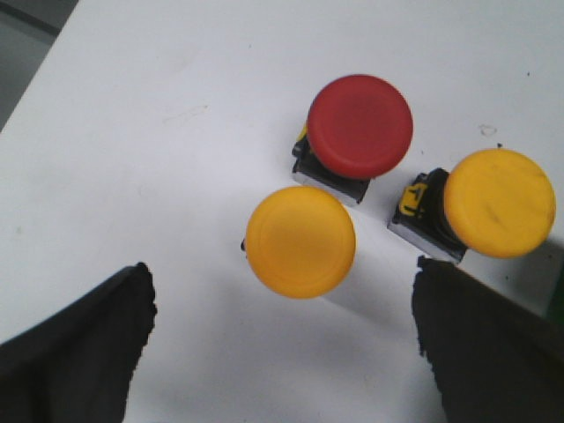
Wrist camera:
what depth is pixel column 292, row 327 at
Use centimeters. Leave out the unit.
21.4
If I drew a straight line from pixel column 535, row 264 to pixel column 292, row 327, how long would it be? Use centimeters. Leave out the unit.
12.8
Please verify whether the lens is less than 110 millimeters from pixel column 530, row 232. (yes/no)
no
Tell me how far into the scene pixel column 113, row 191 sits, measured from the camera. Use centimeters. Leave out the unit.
22.4
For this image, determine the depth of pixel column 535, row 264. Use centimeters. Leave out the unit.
22.2
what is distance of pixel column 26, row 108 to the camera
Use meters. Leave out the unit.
0.231
